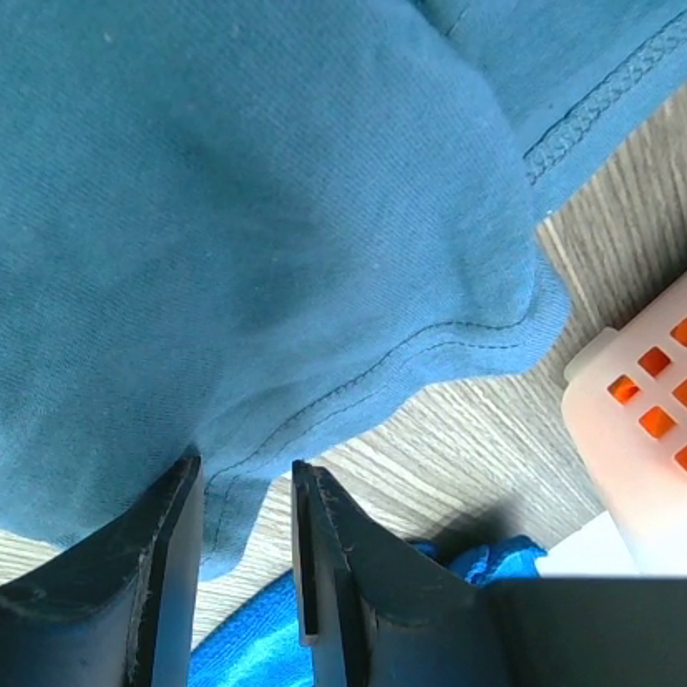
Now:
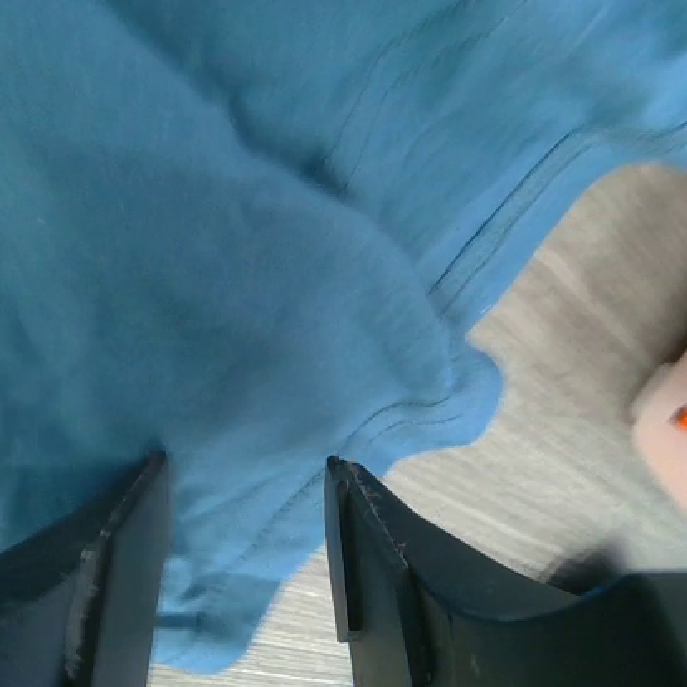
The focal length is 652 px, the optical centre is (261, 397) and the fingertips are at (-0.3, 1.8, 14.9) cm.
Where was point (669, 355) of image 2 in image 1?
[618, 319]
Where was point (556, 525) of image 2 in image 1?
[462, 479]
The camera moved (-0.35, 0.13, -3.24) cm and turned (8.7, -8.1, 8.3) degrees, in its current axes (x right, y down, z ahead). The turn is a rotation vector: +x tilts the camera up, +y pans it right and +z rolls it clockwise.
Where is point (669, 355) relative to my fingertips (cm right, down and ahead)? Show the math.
In image 1: (618, 319)
Lens distortion: small
Corrected for the turn = (618, 319) rotated by (-8.7, 8.1, -8.3) degrees = (733, 354)
Disparity in x = 733 - 669 = 64 px
Pixels from centre = 733 - 261 = 472 px
Depth = (focal length * move right - pixels from centre * move ahead) / disparity = (652 * (-0.35) - 472 * (-3.24)) / 64 = (-228.2 - (-1529.28)) / 64 = 1301.08 / 64 = 20.3 cm
Right of the camera ≈ 12.9 cm
Down from the camera ≈ -1.3 cm
Offset = (right, down, depth) - fingertips = (12.9, -1.3, 20.3) - (-0.3, 1.8, 14.9) = (13.2, -3.1, 5.4) cm
Between the fingers? no
